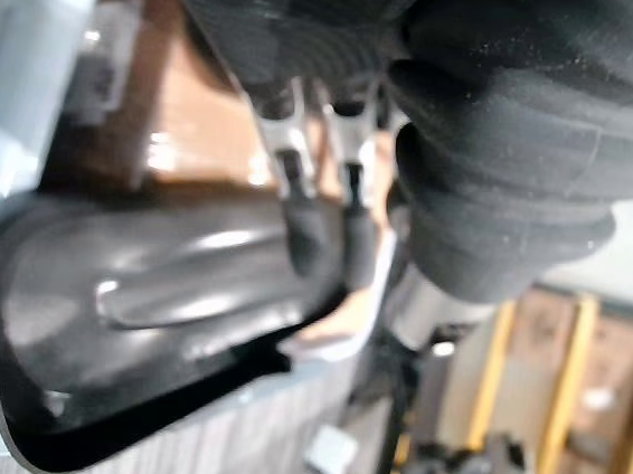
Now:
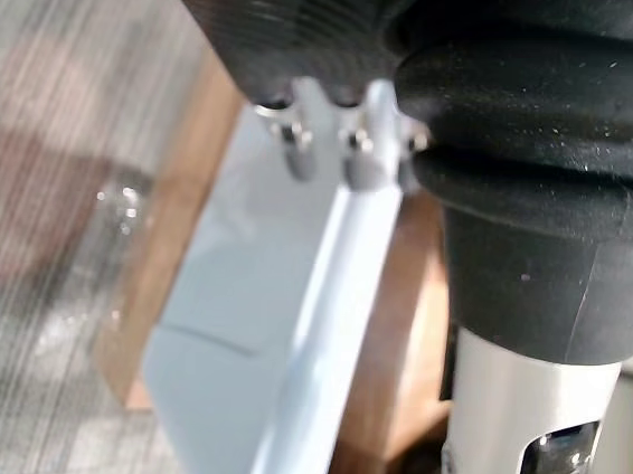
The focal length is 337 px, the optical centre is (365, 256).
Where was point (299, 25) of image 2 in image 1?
on the gripper
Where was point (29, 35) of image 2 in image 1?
out of view
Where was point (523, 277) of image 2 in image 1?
moved
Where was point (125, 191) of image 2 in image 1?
out of view
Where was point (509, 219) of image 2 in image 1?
on the gripper
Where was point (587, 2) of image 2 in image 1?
on the gripper
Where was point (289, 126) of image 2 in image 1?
moved
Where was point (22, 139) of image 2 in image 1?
out of view
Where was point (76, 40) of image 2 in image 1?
out of view
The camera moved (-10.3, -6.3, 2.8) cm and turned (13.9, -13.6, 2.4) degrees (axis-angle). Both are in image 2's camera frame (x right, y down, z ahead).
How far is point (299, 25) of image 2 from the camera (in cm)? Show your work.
In image 1: it moves with the camera, so can't triangulate
Estimated depth ≈ 7.6 cm
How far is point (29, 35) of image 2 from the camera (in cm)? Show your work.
In image 1: out of view, so can't triangulate
Estimated depth ≈ 39.0 cm
